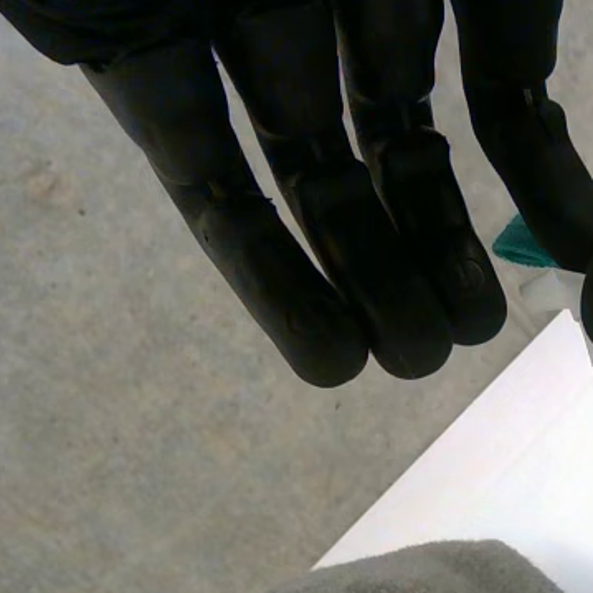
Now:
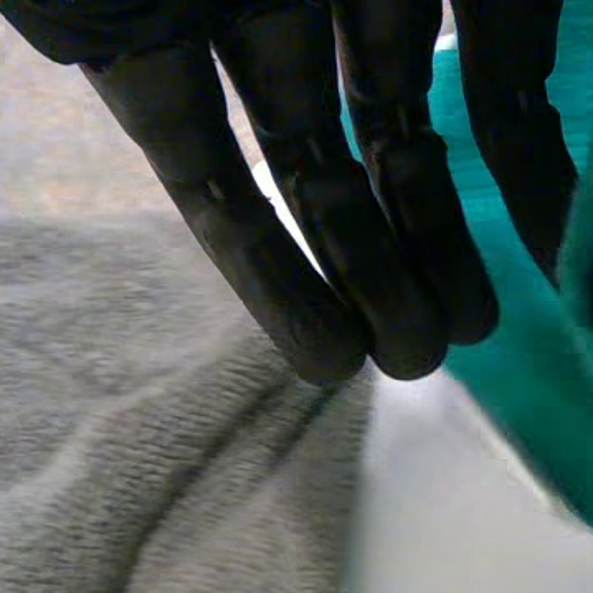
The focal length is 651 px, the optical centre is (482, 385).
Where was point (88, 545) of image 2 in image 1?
out of view
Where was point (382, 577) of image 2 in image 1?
out of view
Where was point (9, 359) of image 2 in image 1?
out of view
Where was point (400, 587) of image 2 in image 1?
out of view
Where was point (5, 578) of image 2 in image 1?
out of view
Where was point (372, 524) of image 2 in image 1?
out of view
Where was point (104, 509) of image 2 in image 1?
out of view
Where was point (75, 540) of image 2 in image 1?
out of view
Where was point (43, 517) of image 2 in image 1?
out of view
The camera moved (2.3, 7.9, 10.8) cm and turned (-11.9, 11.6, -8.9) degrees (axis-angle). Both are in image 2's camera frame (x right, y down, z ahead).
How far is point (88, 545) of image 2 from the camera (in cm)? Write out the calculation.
Match in image 1: out of view, so can't triangulate
Depth ≈ 15.5 cm
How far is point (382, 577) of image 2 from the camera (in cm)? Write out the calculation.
Match in image 1: out of view, so can't triangulate
Depth ≈ 16.1 cm
